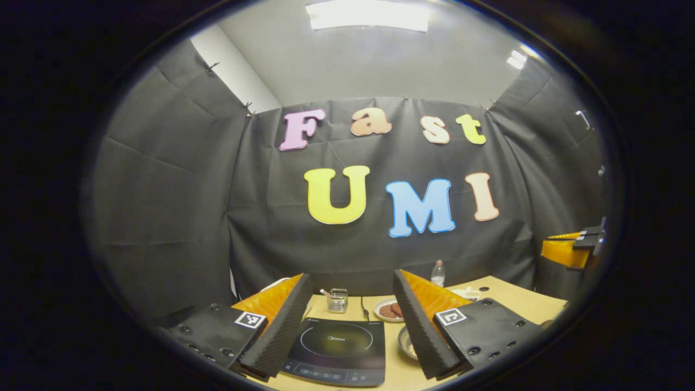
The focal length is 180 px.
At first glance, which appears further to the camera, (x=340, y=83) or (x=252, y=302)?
(x=340, y=83)

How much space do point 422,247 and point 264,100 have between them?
105.16 inches

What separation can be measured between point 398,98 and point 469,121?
0.57 metres

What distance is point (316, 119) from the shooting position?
1.06 m

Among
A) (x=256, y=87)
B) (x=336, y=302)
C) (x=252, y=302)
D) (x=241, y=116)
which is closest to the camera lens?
(x=252, y=302)

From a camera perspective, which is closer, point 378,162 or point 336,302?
point 336,302

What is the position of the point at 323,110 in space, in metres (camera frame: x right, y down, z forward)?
(-0.172, -0.691, 1.065)

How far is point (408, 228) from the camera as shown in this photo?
2.800ft

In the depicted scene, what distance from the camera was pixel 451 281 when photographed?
0.73 meters

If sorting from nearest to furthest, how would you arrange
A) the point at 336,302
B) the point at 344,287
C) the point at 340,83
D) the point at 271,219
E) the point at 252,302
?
the point at 252,302 < the point at 336,302 < the point at 344,287 < the point at 271,219 < the point at 340,83

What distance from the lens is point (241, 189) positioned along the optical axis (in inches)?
38.07

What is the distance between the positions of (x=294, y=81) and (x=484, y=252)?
120.58 inches

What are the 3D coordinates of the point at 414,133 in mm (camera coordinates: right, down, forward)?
(418, -459, 967)

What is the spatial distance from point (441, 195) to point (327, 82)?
7.791ft

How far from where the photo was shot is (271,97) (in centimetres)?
206.3

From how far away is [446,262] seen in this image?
771 millimetres

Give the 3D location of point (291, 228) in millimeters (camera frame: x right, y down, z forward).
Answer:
(-309, 190, 898)

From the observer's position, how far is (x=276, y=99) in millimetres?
2252

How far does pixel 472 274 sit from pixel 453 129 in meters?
1.06

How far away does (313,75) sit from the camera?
6.121 ft

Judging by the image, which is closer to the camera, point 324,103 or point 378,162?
point 378,162

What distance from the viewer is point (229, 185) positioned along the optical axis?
0.94m

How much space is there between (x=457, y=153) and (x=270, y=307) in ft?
3.86
